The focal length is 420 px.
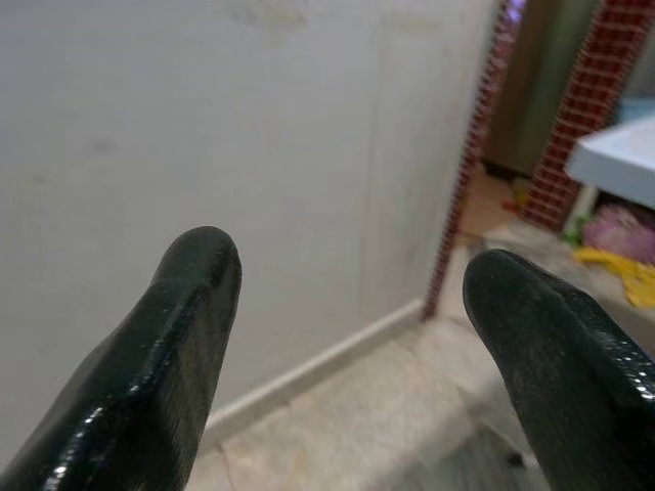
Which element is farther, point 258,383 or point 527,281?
point 258,383

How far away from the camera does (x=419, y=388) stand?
3.361 feet

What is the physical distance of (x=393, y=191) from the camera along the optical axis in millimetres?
877

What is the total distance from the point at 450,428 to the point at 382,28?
840 mm

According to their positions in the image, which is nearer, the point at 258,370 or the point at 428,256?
the point at 258,370

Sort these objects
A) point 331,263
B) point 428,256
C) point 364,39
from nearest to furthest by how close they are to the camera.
point 364,39 < point 331,263 < point 428,256

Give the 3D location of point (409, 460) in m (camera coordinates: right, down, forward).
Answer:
(0.170, 0.456, 0.874)

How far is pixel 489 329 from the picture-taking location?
0.312 ft

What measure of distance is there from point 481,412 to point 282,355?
1.631 feet

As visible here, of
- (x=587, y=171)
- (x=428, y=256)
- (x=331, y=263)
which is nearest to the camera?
(x=587, y=171)

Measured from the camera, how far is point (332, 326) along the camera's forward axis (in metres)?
0.955

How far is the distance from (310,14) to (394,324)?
0.795 metres

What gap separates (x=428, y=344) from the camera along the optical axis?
1.146m

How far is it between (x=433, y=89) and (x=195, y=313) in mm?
855

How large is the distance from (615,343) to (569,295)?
0.014 meters

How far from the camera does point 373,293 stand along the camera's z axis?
1001mm

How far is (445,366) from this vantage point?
108.6 cm

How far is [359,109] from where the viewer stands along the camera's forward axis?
28.54 inches

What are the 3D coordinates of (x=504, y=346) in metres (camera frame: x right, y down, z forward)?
(0.037, 0.021, 0.088)

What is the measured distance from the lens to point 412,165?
88.0cm

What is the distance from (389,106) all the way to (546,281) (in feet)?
2.435

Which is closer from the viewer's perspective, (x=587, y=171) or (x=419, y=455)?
(x=587, y=171)

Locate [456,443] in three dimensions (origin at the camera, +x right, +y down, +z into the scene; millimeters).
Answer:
(282, 437, 912)
